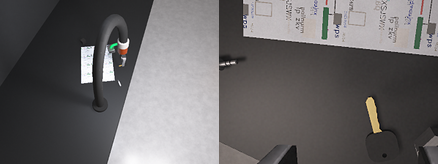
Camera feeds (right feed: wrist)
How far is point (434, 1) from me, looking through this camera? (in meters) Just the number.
0.136

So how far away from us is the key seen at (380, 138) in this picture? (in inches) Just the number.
6.4

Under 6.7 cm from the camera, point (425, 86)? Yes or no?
no

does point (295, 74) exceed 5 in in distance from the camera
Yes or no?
yes

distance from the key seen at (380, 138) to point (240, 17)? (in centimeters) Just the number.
14.6

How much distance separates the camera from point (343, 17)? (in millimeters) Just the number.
156

